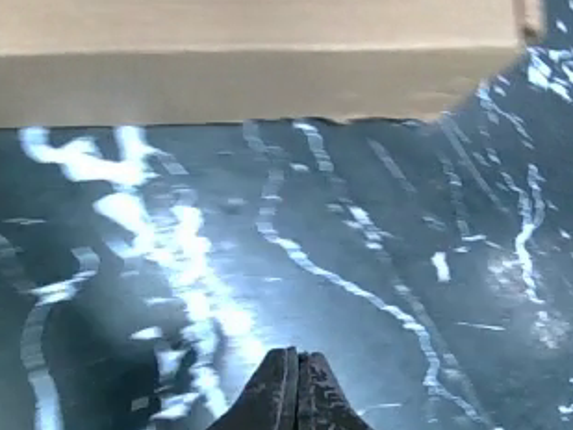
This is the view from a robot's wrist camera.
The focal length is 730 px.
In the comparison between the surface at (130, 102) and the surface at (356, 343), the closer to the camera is the surface at (130, 102).
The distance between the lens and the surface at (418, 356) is 8.3 inches.
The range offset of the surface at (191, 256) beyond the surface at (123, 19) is 2.1 inches.
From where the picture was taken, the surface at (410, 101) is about 7.6 inches away.
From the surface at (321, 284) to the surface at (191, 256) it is 1.5 inches.
